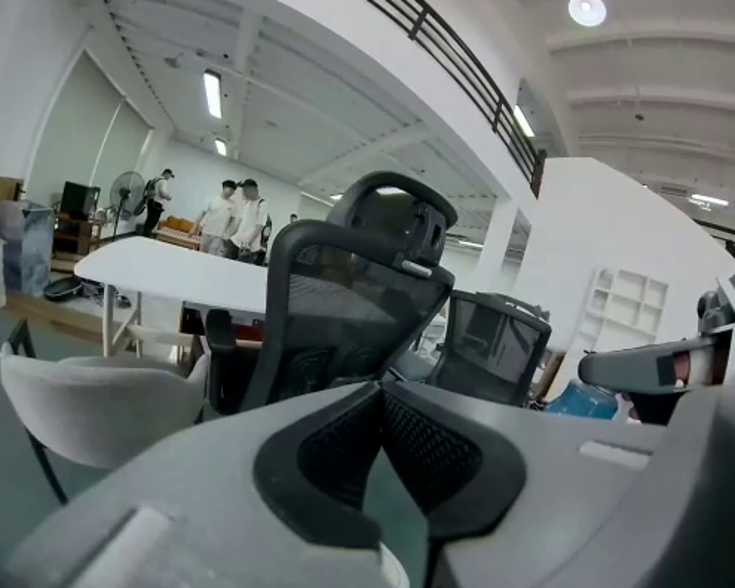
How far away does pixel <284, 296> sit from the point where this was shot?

The camera is 39.8 centimetres from pixel <284, 296>.

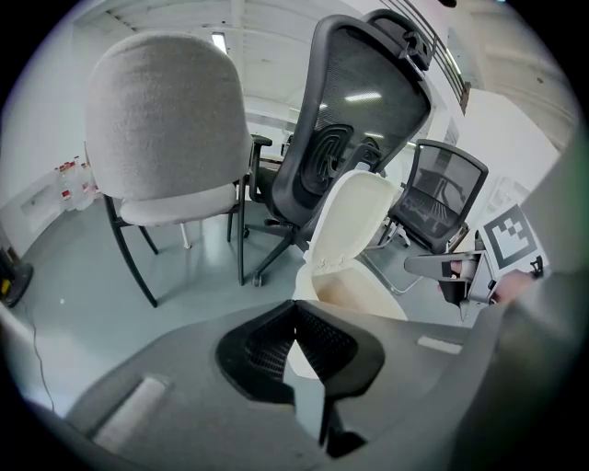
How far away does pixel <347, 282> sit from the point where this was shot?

The camera is 40.5 centimetres from pixel <347, 282>.

